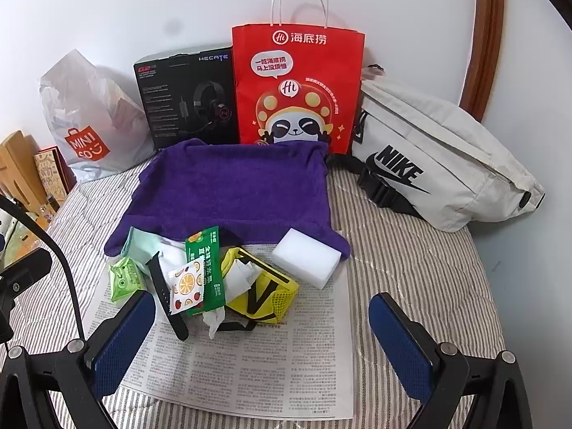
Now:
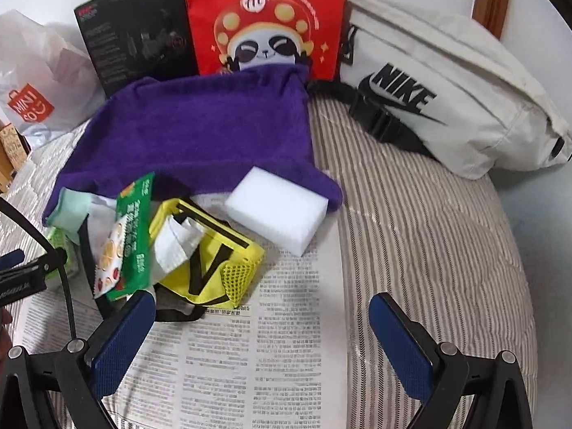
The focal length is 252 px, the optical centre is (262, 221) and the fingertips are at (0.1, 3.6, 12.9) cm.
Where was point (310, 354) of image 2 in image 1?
[328, 353]
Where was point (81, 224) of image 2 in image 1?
[150, 258]
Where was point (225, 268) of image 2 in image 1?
[275, 295]
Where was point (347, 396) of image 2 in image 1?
[353, 382]
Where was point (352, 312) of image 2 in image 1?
[355, 326]
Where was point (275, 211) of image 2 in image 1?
[306, 260]
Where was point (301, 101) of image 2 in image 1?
[322, 175]
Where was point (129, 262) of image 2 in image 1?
[207, 289]
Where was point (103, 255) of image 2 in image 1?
[181, 283]
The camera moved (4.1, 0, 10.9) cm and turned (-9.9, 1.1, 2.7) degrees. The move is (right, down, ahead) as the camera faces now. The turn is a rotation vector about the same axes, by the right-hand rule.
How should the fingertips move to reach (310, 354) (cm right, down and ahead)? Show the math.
Match in image 1: (328, 353)
Lens distortion: too large to triangulate
Depth by eye ~ 17.8 cm
Right of the camera ~ 3.8 cm
Down from the camera ~ 10.6 cm
From the fingertips = (right, down, depth) - fingertips = (3.8, 10.6, 17.8) - (0.1, 3.6, 12.9) = (3.7, 7.0, 4.9) cm
Between the fingers? no
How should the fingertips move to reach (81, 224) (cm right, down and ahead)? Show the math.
Match in image 1: (150, 258)
Lens distortion: too large to triangulate
Depth by eye ~ 24.3 cm
Right of the camera ~ -21.6 cm
Down from the camera ~ 0.4 cm
From the fingertips = (right, down, depth) - fingertips = (-21.6, 0.4, 24.3) - (0.1, 3.6, 12.9) = (-21.7, -3.2, 11.4) cm
Between the fingers? no
